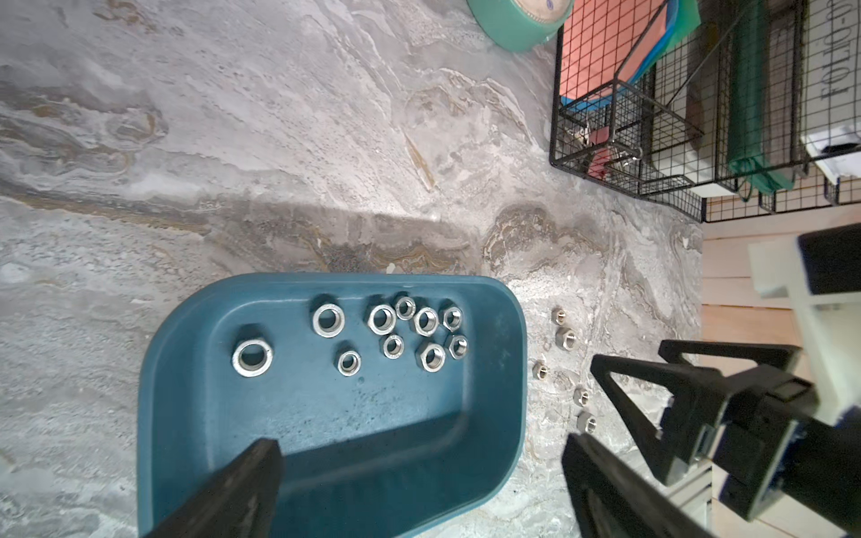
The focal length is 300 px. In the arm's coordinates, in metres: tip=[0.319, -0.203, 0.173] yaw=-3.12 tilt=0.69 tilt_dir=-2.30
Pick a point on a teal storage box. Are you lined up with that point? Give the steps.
Teal storage box: pixel (402, 441)
Spot straight below the gripper: (323, 348)
Offset right in the image ≈ 0.066 m
Offset up in the image ≈ -0.083 m
Image right, in the arm's axes = (cos(yaw), sin(yaw)) = (cos(-3.12), sin(-3.12)) = (-1.000, -0.022)
Image up, in the arm's axes = (-sin(yaw), cos(yaw)) = (0.022, -1.000)
Move = offset right × image right + offset up × image up = 0.066 × (-1.000, -0.022) + (-0.083) × (0.022, -1.000) = (-0.068, 0.082) m
Target = tip + move = (0.319, -0.203) + (-0.068, 0.082) = (0.251, -0.121) m
Length of the move = √((-0.068)² + 0.082²) = 0.107 m
Lined up (within 0.02 m)? 0.107 ≥ 0.02, so no
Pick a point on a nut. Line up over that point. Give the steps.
Nut: pixel (566, 339)
Spot straight below the gripper: (323, 348)
Offset right in the image ≈ 0.280 m
Offset up in the image ≈ -0.018 m (measured in the arm's xy plane; from this camera angle, the point appears above the landing spot)
Image right, in the arm's axes = (cos(yaw), sin(yaw)) = (cos(-3.12), sin(-3.12)) = (-1.000, -0.022)
Image up, in the arm's axes = (-sin(yaw), cos(yaw)) = (0.022, -1.000)
Move = offset right × image right + offset up × image up = 0.280 × (-1.000, -0.022) + (-0.018) × (0.022, -1.000) = (-0.280, 0.012) m
Target = tip + move = (0.319, -0.203) + (-0.280, 0.012) = (0.039, -0.191) m
Length of the move = √((-0.280)² + 0.012²) = 0.280 m
Lined up to begin with (within 0.02 m)? 0.280 ≥ 0.02, so no
